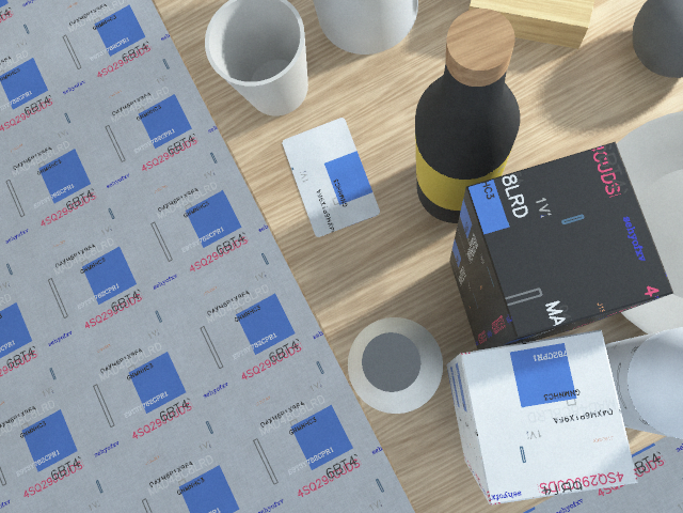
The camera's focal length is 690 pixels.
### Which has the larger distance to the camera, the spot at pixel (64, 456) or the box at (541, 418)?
My answer is the spot at pixel (64, 456).

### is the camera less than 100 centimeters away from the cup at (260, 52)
Yes

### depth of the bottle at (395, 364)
Roughly 34.9 centimeters.

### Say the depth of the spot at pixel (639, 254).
Somewhere near 31.0 centimeters.

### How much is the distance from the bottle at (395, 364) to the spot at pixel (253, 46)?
roughly 30.8 centimeters

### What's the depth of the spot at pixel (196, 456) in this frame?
I'd say 144.5 centimeters.

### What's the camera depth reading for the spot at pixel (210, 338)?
Around 148.7 centimeters.

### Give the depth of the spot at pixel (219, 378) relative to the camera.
About 146.9 centimeters from the camera.

